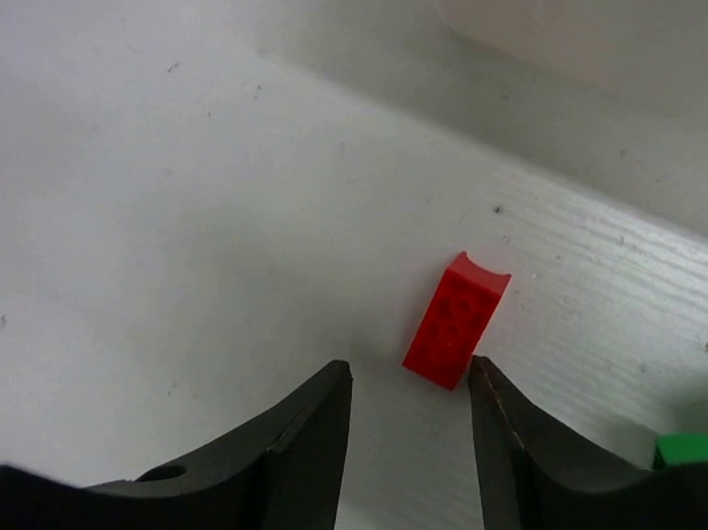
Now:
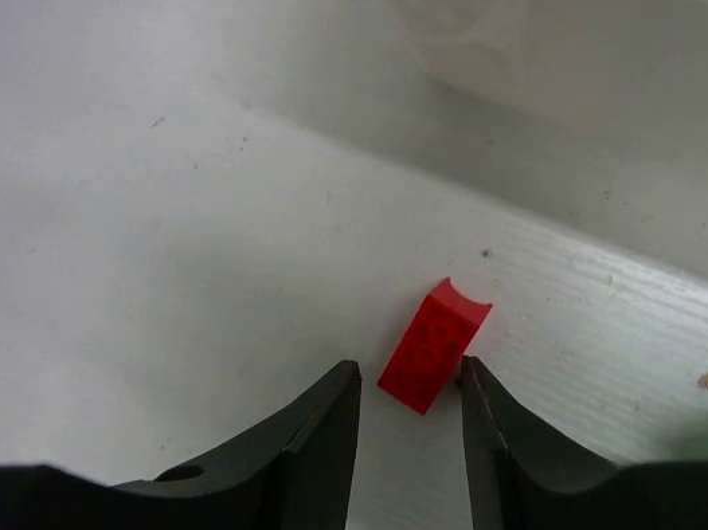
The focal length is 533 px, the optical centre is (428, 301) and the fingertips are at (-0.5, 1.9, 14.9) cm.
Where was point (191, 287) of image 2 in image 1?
[203, 247]
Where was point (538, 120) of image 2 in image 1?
[555, 74]
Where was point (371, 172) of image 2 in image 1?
[386, 126]
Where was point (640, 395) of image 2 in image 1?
[646, 357]
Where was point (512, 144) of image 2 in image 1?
[528, 99]
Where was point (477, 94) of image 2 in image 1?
[495, 46]
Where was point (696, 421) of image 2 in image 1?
[701, 386]
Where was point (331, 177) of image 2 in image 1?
[345, 130]
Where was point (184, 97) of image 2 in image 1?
[199, 41]
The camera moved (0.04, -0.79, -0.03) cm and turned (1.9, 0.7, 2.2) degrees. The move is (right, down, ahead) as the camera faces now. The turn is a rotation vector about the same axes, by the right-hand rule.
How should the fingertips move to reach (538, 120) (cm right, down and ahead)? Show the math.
In image 1: (555, 74)
Lens distortion: small
Without the rotation = (555, 74) rotated by (-1.9, -0.7, -2.2) degrees = (538, 91)
Parallax in y = 91 - 120 = -29 px
Pixels from centre = 91 - 301 = -210 px
Depth = (focal length * move down - pixels from centre * move ahead) / parallax = (533 * (-0.79) - (-210) * (-0.03)) / (-29) = (-421.07 - 6.3) / (-29) = -427.37 / (-29) = 14.7 cm
Right of the camera = (x - centre x) * depth / focal length = (538 - 428) * 14.7 / 533 = 3.0 cm
Down from the camera = (y - centre y) * depth / focal length = (120 - 301) * 14.7 / 533 = -5.0 cm
From the fingertips = (right, down, depth) - fingertips = (3.0, -5.0, 14.7) - (-0.5, 1.9, 14.9) = (3.5, -6.9, -0.2) cm
Would the fingertips close on that exact spot? no
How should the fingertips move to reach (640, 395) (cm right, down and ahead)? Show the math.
In image 1: (646, 357)
Lens distortion: small
Without the rotation = (646, 357) rotated by (-1.9, -0.7, -2.2) degrees = (642, 366)
Parallax in y = 366 - 395 = -29 px
Pixels from centre = 366 - 301 = 65 px
Depth = (focal length * move down - pixels from centre * move ahead) / parallax = (533 * (-0.79) - 65 * (-0.03)) / (-29) = (-421.07 - (-1.95)) / (-29) = -419.12 / (-29) = 14.5 cm
Right of the camera = (x - centre x) * depth / focal length = (640 - 428) * 14.5 / 533 = 5.8 cm
Down from the camera = (y - centre y) * depth / focal length = (395 - 301) * 14.5 / 533 = 2.6 cm
From the fingertips = (right, down, depth) - fingertips = (5.8, 2.6, 14.5) - (-0.5, 1.9, 14.9) = (6.3, 0.7, -0.4) cm
Would the fingertips close on that exact spot? no
